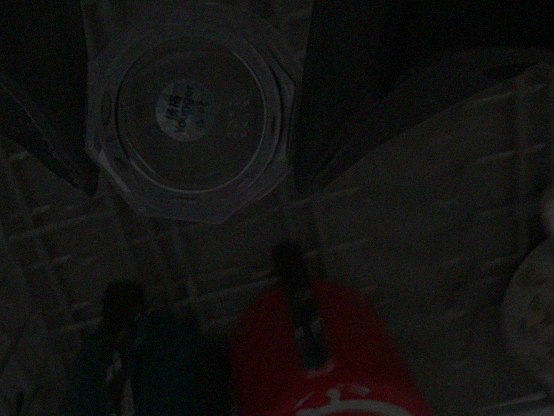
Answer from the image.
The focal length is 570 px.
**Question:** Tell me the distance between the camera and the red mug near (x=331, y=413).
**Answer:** The depth is 0.230 m.

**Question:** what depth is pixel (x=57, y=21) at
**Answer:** Depth: 0.102 m.

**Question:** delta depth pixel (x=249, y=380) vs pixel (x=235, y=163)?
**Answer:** 0.116 m behind.

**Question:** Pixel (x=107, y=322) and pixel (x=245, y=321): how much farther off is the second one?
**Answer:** That's about 0.056 m.

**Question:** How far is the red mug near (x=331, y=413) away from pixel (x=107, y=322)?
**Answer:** Somewhere around 0.102 m.

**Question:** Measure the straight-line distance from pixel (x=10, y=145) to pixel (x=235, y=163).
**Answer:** Roughly 0.170 m.

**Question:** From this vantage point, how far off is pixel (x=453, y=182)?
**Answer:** I'd estimate 0.300 m.

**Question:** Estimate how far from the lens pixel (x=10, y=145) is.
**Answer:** Roughly 0.264 m.

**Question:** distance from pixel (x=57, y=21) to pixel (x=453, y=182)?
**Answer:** Approximately 0.236 m.

